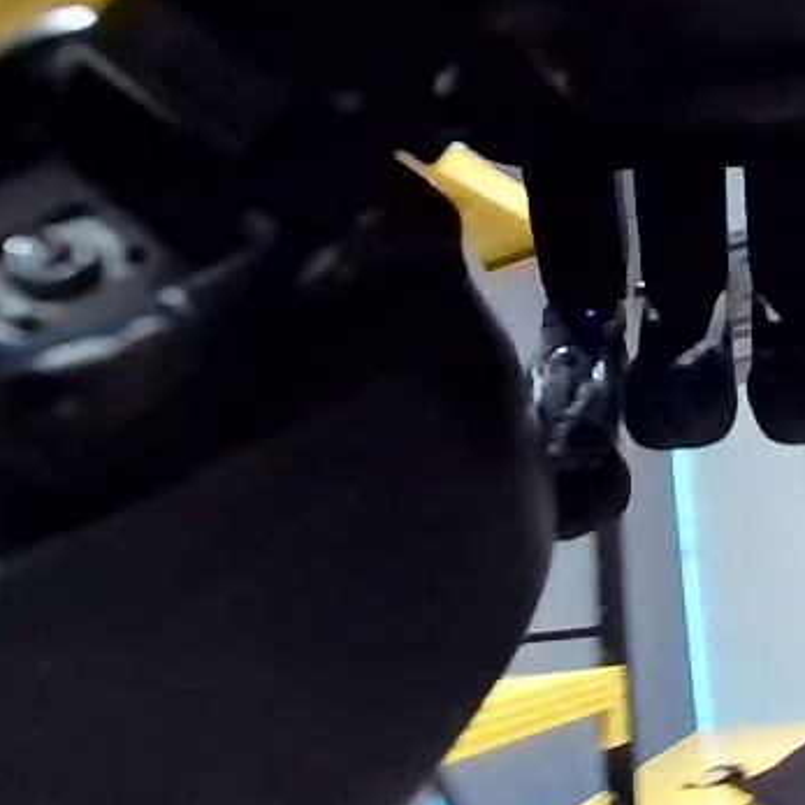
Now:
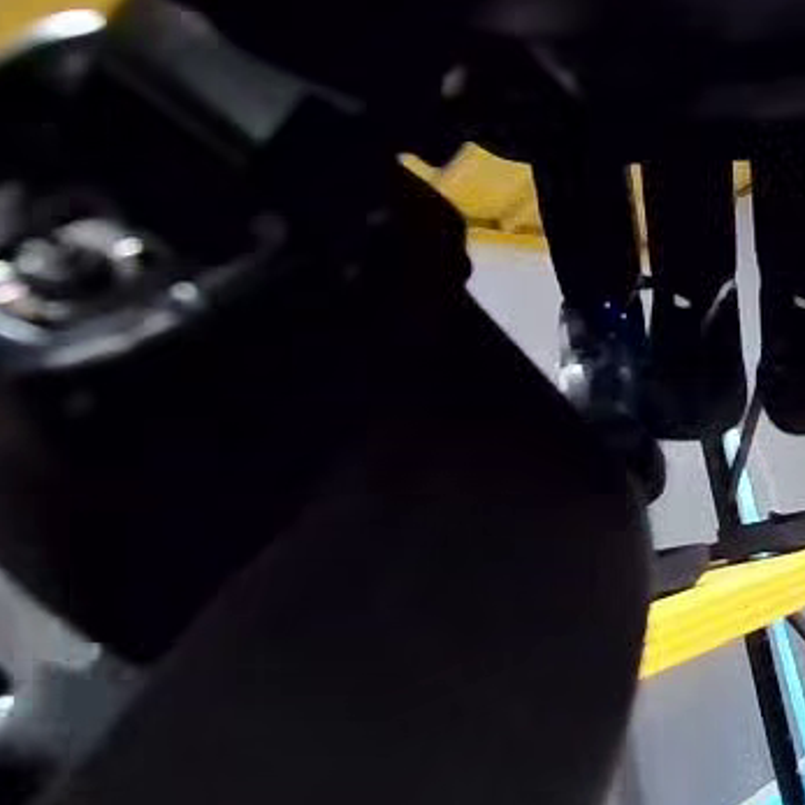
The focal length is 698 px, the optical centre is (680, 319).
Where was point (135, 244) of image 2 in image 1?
moved
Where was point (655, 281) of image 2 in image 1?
moved
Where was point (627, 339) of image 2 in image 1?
moved
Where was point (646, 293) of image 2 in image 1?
moved
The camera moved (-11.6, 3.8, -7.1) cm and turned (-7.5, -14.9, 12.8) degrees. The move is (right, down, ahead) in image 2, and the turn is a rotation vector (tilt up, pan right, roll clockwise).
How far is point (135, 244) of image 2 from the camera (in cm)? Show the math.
In image 1: it moved, so can't triangulate
Depth ≈ 5.5 cm
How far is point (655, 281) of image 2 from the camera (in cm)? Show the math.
In image 1: it moved, so can't triangulate
Depth ≈ 11.0 cm
